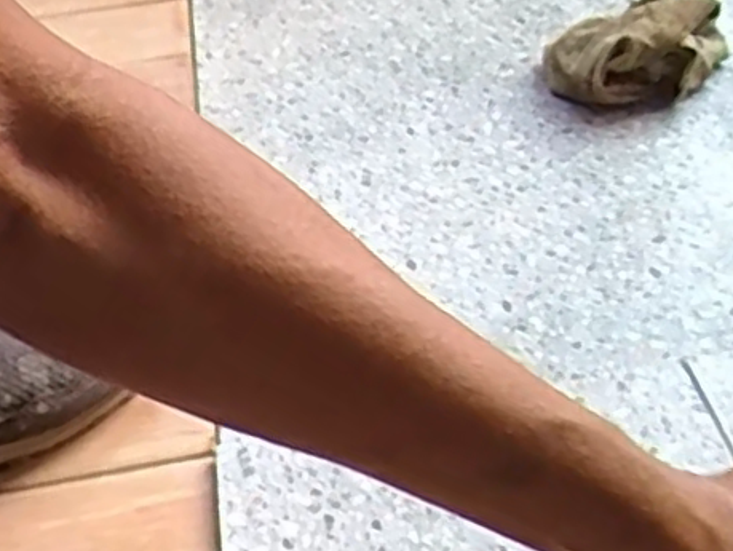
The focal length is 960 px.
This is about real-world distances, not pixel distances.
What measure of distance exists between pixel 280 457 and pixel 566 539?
0.701 ft

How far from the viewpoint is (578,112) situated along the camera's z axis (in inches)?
27.95

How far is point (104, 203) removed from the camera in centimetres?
28.4

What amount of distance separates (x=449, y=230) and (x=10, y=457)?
0.976ft

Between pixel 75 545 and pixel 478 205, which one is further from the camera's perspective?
pixel 478 205

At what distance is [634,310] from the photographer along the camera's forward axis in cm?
57.3

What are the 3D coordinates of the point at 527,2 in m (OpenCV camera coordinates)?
(0.139, -0.235, 0.826)

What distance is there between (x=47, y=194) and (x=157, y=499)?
0.871ft

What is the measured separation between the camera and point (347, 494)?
0.486m

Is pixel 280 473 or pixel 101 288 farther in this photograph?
pixel 280 473

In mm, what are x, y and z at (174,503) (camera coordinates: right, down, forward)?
(-100, 119, 502)

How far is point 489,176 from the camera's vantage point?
665 millimetres

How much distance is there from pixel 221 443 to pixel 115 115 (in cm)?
27.1

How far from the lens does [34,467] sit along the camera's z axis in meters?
0.525

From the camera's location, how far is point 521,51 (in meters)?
0.780

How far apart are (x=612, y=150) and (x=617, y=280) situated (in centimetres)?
12.9

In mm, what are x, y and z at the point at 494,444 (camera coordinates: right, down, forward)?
(41, 55, 311)

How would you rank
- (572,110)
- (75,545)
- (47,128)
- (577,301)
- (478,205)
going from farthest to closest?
(572,110) → (478,205) → (577,301) → (75,545) → (47,128)

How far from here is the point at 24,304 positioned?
0.293 metres

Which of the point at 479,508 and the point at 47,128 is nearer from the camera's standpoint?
the point at 47,128

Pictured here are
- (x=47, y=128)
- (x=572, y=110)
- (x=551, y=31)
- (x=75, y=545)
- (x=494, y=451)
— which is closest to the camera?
(x=47, y=128)

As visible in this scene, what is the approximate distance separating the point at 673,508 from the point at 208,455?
279 millimetres

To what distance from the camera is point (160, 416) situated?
539mm
